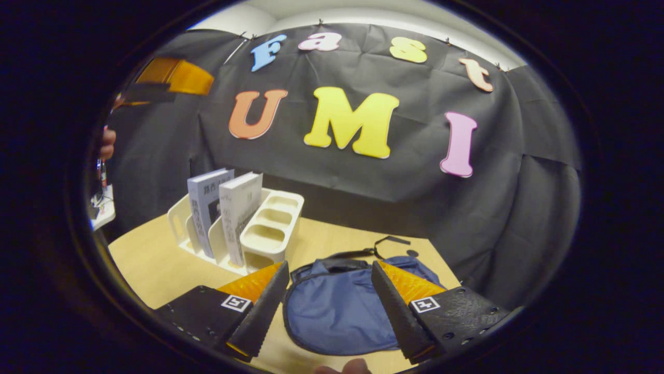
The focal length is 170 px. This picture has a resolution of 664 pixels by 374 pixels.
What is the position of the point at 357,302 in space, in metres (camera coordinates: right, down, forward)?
(0.066, 0.261, 0.331)

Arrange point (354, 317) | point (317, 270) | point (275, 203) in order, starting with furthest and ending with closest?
point (275, 203) → point (317, 270) → point (354, 317)

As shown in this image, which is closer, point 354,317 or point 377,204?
point 354,317

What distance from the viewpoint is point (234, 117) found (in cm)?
70.3

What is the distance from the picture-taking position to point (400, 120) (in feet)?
1.86

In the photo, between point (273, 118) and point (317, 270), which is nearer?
point (317, 270)

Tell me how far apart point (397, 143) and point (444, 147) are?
0.21 metres

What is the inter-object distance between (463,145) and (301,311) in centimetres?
85.0

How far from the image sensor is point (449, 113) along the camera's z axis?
1.609ft

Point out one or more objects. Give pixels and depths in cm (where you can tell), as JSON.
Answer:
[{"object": "light wooden tabletop", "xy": [337, 236], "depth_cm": 69.3}, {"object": "table", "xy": [150, 265]}]

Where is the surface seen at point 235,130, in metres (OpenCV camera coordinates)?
(-0.487, -0.435, 0.726)

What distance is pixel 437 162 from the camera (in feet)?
1.88

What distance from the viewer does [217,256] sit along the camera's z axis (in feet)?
1.23

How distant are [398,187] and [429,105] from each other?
1.435ft

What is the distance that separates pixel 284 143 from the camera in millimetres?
708

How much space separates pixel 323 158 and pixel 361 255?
18.12 inches

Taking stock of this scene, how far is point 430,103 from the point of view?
51.0cm

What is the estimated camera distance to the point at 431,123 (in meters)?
0.53
